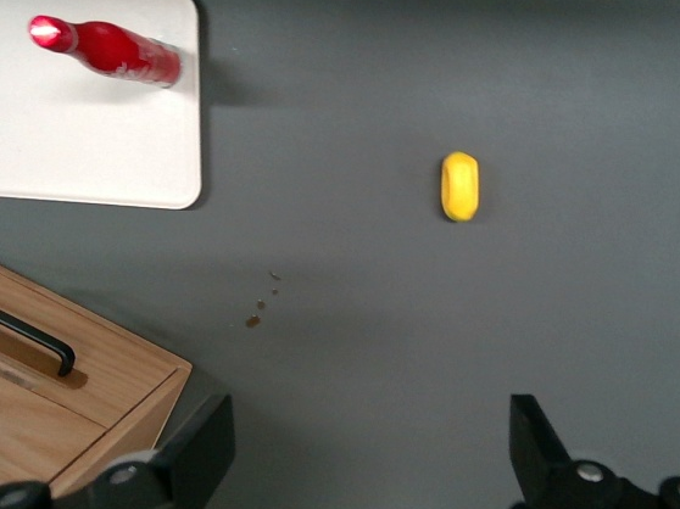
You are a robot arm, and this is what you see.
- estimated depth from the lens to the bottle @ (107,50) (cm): 45
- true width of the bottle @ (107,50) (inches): 2
